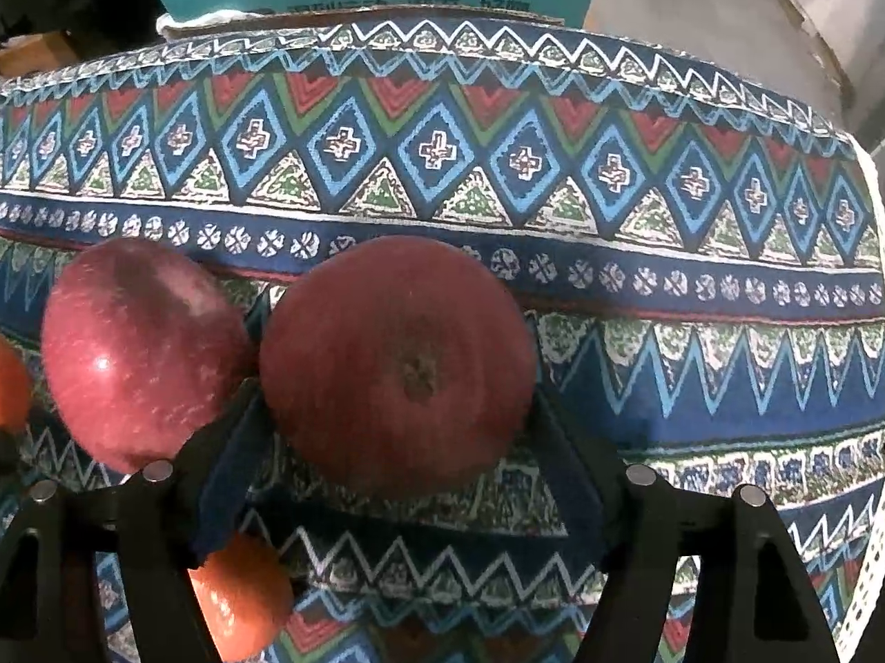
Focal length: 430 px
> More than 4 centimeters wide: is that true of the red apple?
yes
